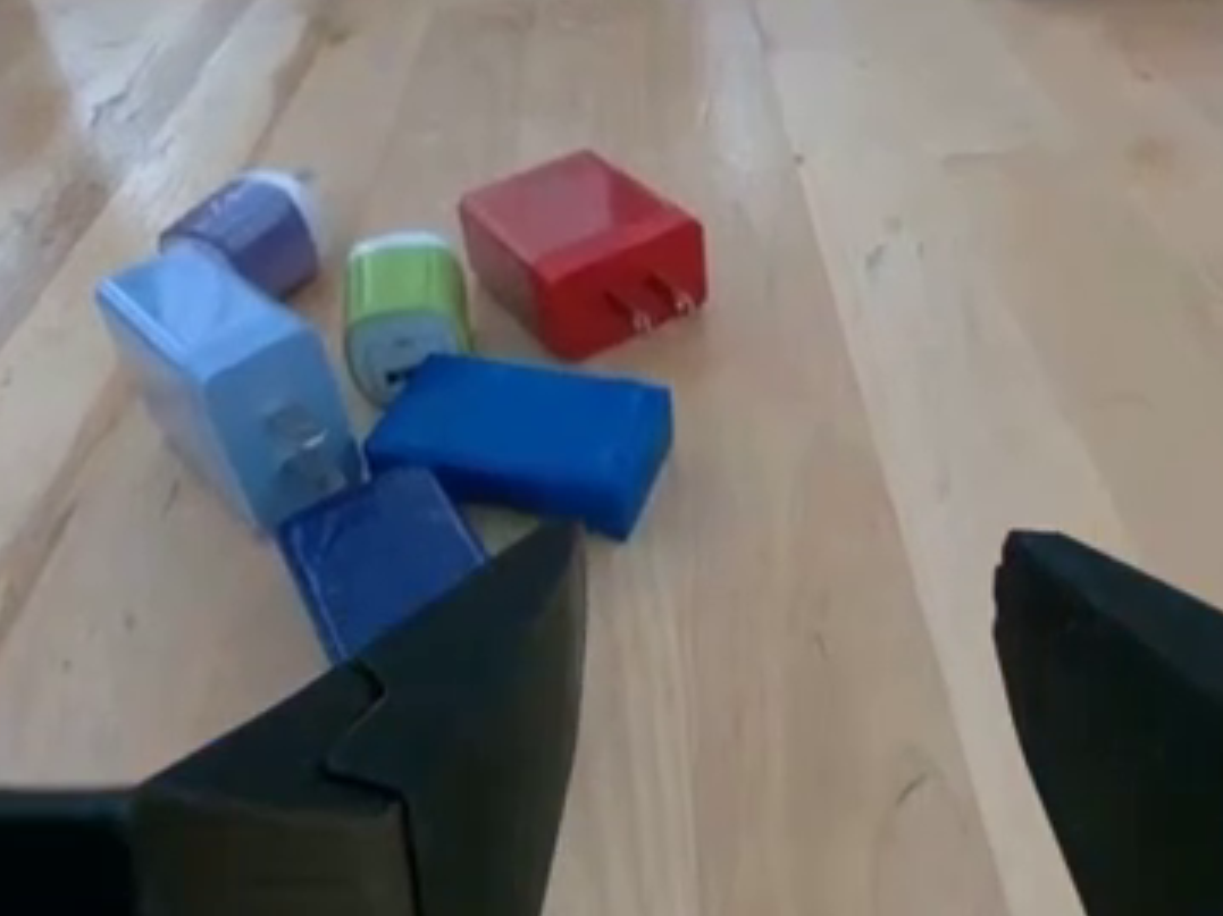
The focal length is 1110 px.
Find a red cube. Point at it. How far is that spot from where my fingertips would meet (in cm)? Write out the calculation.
Where the fingertips would meet: pixel (786, 563), depth ≈ 10.9 cm
Red cube: pixel (584, 246), depth ≈ 28.2 cm
Ahead = object depth - fingertip depth = 28.2 - 10.9 = 17.3 cm
Right of the fingertips ≈ -3.5 cm
Down from the fingertips ≈ -5.1 cm
Total distance = √(ahead² + right² + down²) = √(17.3² + (-3.5)² + (-5.1)²) = 18.4 cm
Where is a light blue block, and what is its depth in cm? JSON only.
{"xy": [226, 383], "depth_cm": 22.3}
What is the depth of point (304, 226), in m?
0.316
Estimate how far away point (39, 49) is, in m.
0.494
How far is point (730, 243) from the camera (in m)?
0.327
